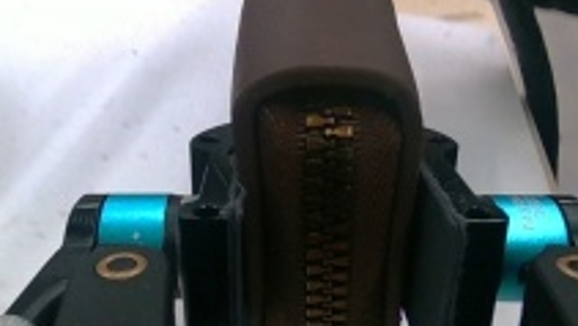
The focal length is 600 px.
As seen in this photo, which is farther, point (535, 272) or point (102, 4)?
point (102, 4)

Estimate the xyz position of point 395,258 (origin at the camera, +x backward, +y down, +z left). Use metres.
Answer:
(-0.090, 0.014, -0.016)

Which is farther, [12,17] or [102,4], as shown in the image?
[102,4]

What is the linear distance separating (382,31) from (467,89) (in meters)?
0.312

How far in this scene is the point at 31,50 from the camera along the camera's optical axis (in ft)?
1.195

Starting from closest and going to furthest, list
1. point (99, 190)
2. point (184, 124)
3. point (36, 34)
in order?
point (99, 190) < point (184, 124) < point (36, 34)

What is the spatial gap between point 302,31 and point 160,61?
0.296m

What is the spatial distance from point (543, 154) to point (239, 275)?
0.295m

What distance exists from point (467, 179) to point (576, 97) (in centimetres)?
169.6

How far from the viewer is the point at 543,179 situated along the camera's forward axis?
12.56 inches

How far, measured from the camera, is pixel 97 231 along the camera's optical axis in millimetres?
87

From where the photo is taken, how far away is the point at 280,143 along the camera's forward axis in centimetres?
8.3

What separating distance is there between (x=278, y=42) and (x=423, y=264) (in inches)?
1.53

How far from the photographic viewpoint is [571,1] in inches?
13.07

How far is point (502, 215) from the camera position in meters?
0.079

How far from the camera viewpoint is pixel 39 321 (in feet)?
0.239

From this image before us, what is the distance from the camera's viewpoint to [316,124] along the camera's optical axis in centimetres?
8.2

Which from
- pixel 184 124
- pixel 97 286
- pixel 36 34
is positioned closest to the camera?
pixel 97 286

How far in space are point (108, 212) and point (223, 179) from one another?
18mm

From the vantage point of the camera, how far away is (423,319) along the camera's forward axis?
8.9 centimetres

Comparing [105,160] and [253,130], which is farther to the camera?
[105,160]

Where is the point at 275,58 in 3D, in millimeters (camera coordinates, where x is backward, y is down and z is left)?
(-83, -15, 2)

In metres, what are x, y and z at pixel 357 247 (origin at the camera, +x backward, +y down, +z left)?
(-0.089, 0.013, -0.010)
